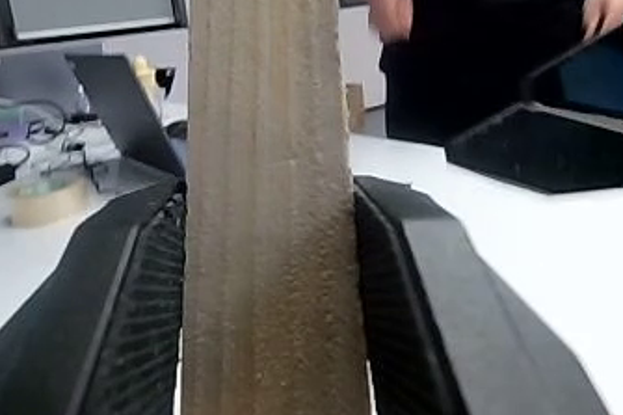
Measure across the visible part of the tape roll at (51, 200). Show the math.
Physical span ~ 10.7 cm
Opposite edges: (12, 202), (88, 202)
Span in the image = 88 - 12 = 76 px
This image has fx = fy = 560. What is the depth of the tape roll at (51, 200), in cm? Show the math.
Depth = focal length * physical span / span in the image = 560 * 10.7 / 76 = 78.8 cm
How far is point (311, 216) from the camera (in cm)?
9.2
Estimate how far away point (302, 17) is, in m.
0.105
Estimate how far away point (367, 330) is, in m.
0.084
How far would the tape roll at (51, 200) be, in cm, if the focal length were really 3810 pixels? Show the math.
Depth = focal length * physical span / span in the image = 3810 * 10.7 / 76 = 536.4 cm
